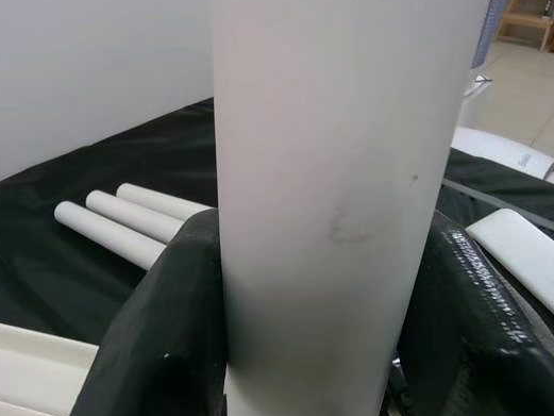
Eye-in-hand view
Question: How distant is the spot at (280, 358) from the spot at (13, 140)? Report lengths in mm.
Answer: 603 mm

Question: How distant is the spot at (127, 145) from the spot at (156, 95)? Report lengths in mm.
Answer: 102 mm

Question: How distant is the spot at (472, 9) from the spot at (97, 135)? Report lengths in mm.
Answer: 694 mm

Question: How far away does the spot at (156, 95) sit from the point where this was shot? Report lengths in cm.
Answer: Maybe 74.1 cm.

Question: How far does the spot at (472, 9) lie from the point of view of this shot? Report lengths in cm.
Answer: Around 5.5 cm.

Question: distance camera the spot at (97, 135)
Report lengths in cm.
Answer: I'd estimate 67.0 cm.

